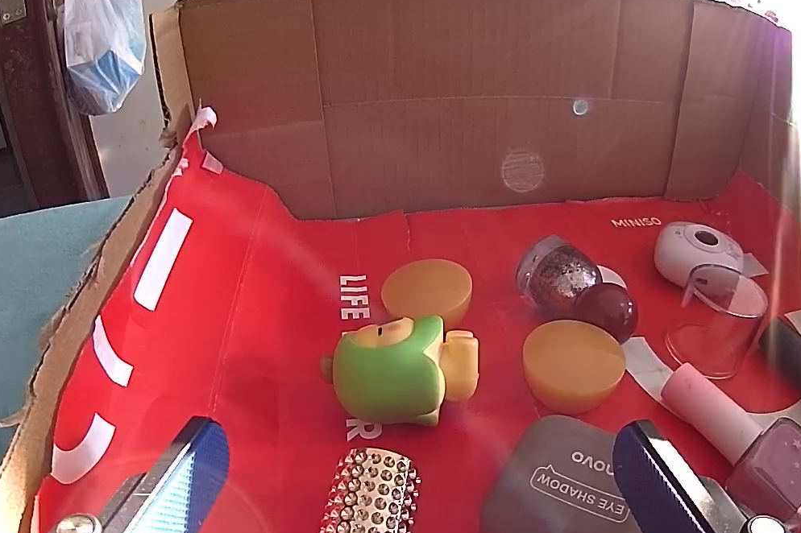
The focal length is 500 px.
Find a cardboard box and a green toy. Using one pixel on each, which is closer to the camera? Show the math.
Cardboard box: at (366, 92), depth ≈ 23.9 cm
Green toy: at (392, 373), depth ≈ 14.6 cm
Compare the depths: 14.6 < 23.9
Closer to the camera: green toy
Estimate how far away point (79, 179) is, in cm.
45.4
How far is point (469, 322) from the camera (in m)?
0.209
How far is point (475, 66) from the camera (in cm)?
23.7
